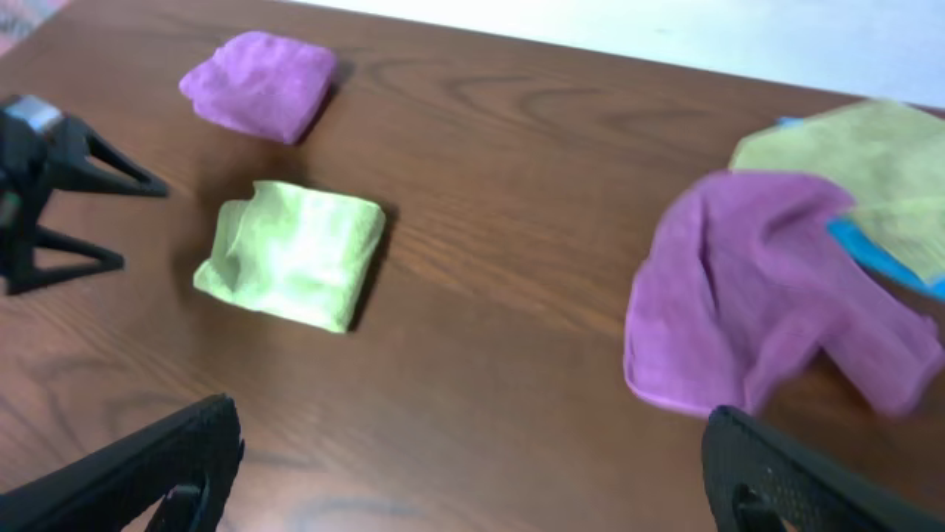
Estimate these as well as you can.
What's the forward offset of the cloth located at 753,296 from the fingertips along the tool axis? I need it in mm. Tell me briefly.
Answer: 282 mm ahead.
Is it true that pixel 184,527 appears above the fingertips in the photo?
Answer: No.
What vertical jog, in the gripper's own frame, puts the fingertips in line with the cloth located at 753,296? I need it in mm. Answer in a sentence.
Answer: Move the gripper 119 mm down.
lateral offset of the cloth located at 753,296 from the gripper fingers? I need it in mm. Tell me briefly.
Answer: About 238 mm to the right, I think.
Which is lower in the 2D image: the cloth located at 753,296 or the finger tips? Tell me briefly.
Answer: The finger tips are lower in the 2D image.
